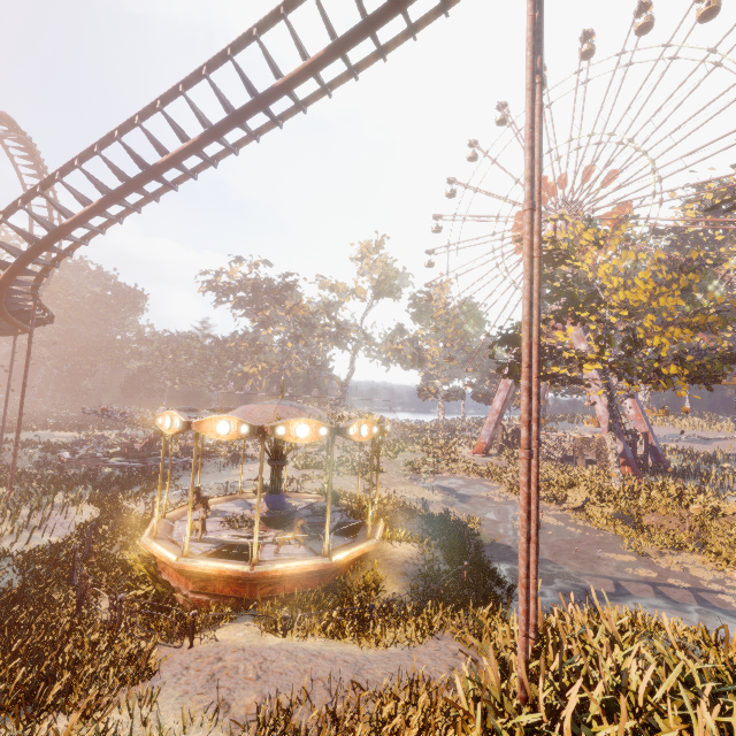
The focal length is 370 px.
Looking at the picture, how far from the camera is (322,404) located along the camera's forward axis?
63906 millimetres

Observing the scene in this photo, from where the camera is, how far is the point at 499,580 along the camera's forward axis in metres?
13.3

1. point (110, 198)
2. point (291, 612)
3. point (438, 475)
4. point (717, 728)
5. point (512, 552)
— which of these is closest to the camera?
point (717, 728)

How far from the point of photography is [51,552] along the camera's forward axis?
12.8m

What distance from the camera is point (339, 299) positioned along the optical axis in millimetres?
66125

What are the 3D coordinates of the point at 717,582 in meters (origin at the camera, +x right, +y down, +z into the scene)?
(13.26, 8.15, 13.98)

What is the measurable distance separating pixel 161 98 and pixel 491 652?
50.9 feet

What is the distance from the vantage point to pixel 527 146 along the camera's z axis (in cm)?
614

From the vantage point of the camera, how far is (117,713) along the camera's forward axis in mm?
5410

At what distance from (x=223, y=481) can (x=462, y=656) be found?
66.7 feet

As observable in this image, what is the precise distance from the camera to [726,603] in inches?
490

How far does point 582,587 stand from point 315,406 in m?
50.1

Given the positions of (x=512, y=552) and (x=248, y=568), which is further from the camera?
(x=512, y=552)

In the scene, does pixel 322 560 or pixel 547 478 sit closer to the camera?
pixel 322 560

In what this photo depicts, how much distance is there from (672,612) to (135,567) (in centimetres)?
1648

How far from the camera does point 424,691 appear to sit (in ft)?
19.5

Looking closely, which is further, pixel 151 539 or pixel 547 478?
pixel 547 478

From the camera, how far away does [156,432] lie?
97.2 ft

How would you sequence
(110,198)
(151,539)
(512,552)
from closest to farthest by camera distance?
1. (151,539)
2. (110,198)
3. (512,552)

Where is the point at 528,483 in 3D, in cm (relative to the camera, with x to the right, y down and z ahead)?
(245, 177, 562)

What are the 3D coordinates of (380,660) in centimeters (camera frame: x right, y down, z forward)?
(23, 564, 710)

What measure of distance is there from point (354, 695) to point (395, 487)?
19144 millimetres

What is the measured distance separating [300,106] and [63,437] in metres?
41.6
